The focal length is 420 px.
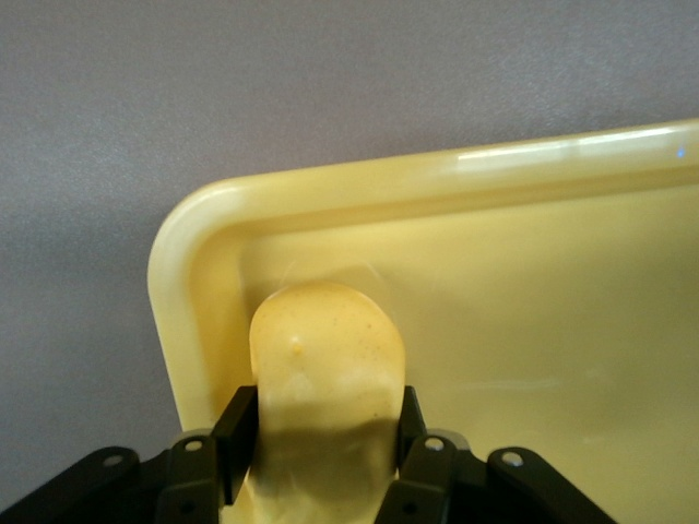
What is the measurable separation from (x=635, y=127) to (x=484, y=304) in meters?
0.085

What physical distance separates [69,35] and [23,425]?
0.170 metres

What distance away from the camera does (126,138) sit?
0.543 feet

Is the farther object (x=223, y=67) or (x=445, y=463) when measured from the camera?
(x=223, y=67)

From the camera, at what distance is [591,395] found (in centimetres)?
18.6

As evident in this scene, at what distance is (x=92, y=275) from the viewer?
17.8cm

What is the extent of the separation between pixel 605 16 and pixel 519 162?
63 mm

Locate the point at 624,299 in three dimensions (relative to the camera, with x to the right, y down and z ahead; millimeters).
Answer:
(115, 14, 177)

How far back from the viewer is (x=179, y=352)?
166 millimetres

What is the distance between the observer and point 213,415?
173 millimetres

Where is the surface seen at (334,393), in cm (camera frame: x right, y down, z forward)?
(-0.5, 3.8, 12.7)

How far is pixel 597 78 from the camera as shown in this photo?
0.515ft

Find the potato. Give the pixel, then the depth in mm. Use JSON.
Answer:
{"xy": [326, 377], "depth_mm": 128}

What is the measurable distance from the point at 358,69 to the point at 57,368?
0.595 ft

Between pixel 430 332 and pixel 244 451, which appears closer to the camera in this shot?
pixel 244 451

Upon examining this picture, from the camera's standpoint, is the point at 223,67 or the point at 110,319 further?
the point at 110,319

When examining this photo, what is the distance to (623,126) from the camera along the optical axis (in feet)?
0.538

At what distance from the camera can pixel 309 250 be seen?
17.7 centimetres
